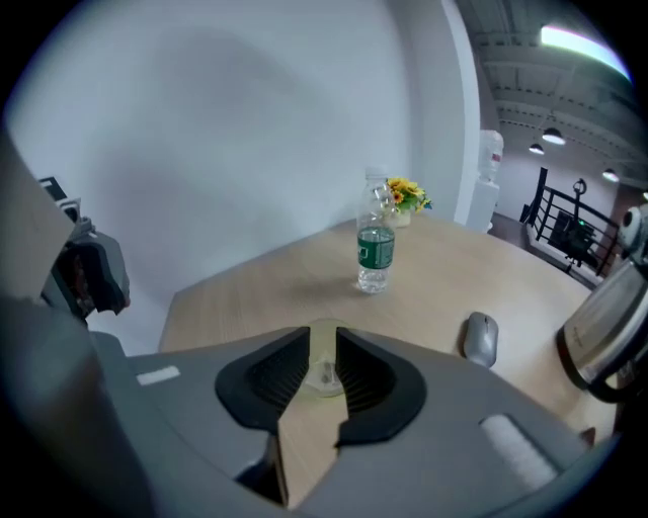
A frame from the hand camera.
dist the surface at (264, 240) to the surface at (282, 138) (cm)? Answer: 32.5 centimeters
What distance separates the surface at (308, 242) from the surface at (448, 273) (cm)? Answer: 42.1 centimeters
Of the two, the surface at (241, 124) and the surface at (264, 240), which is closest to the camera? Answer: the surface at (241, 124)
How much distance separates the camera from the surface at (199, 153) (cm)? Answer: 28.4 centimeters
Given 20 centimeters, is the surface at (282, 138) nearer the camera than that? Answer: no
Which one is closer to the lens, the surface at (448, 273) or the surface at (308, 242), in this image? Answer: the surface at (448, 273)
Between the surface at (199, 153) and the surface at (307, 157), what's the distance (cm)? Answer: 31.4 centimeters
